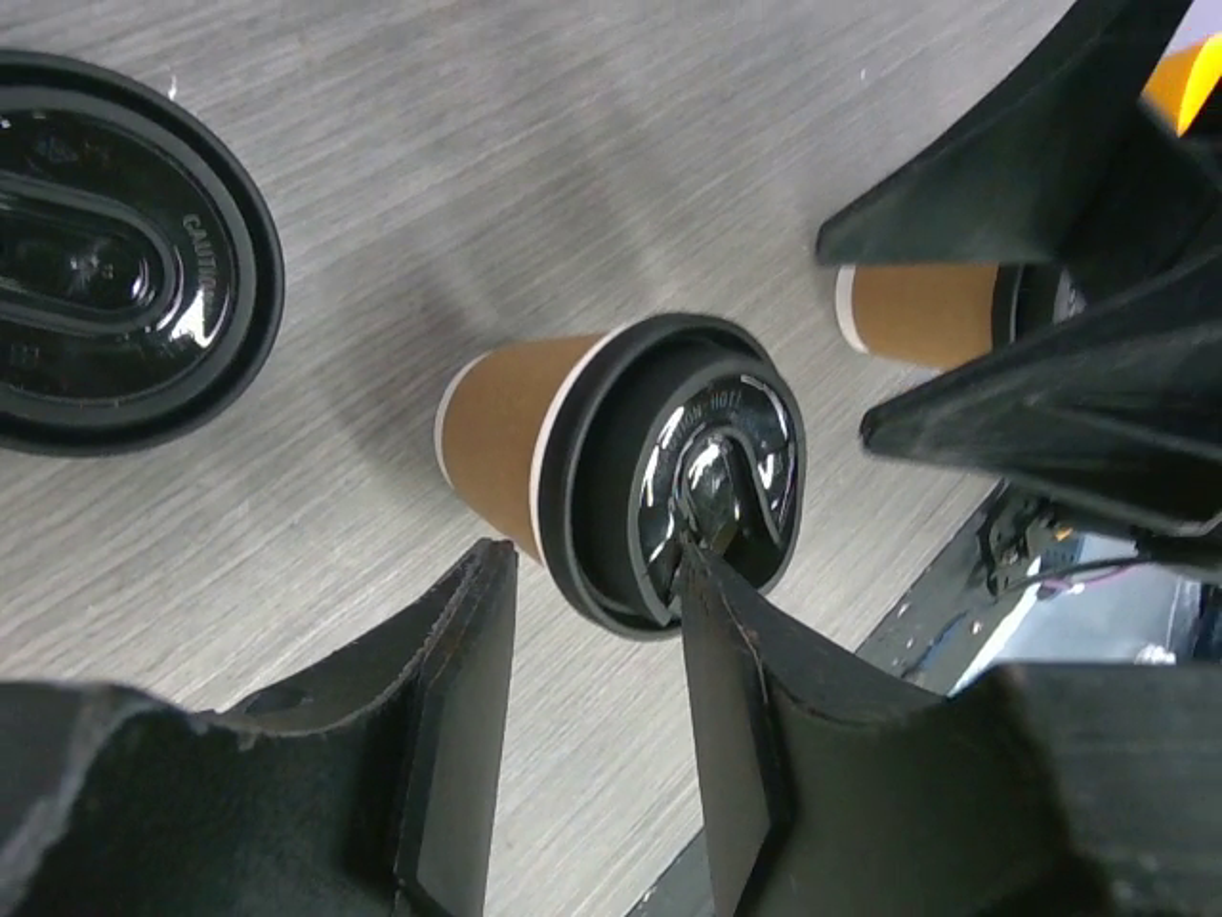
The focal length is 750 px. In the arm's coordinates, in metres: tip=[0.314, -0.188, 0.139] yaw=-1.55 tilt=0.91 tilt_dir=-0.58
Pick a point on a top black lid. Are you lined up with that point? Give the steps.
Top black lid: at (142, 266)
Where the gripper would land if lowered vertically: (376, 466)
Offset right in the image ≈ -0.066 m
Offset up in the image ≈ 0.058 m
Image right, in the arm's axes = (cos(yaw), sin(yaw)) = (cos(-1.55), sin(-1.55)) = (0.021, -1.000)
Image up, in the arm's axes = (-sin(yaw), cos(yaw)) = (1.000, 0.021)
Move = offset right * image right + offset up * image up = -0.066 * (0.021, -1.000) + 0.058 * (1.000, 0.021) = (0.057, 0.067) m
Goal = tip + move = (0.314, -0.188) + (0.057, 0.067) = (0.371, -0.121) m
Distance to move = sqrt(0.057^2 + 0.067^2) = 0.088 m
Lined up (within 0.02 m)? 0.088 >= 0.02, so no
